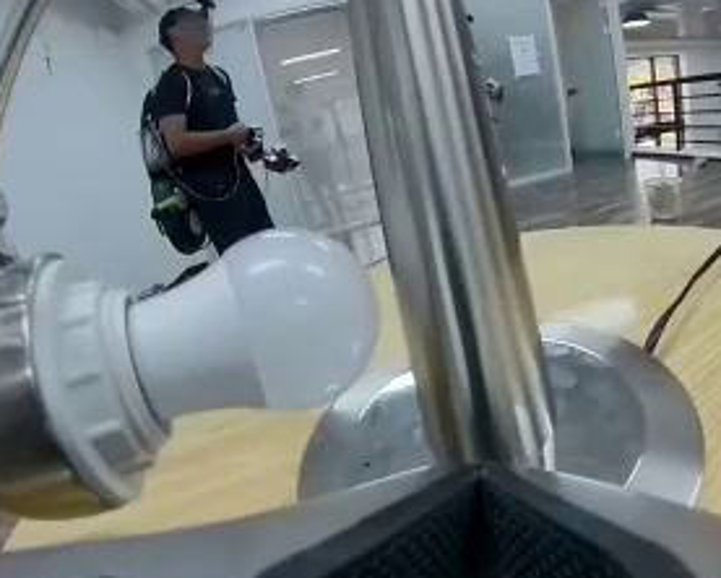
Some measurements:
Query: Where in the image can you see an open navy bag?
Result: There isn't an open navy bag in this view.
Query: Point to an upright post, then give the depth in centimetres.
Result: (438,220), 9.5 cm
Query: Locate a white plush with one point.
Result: I'd need a view that shows the white plush, and this one doesn't.
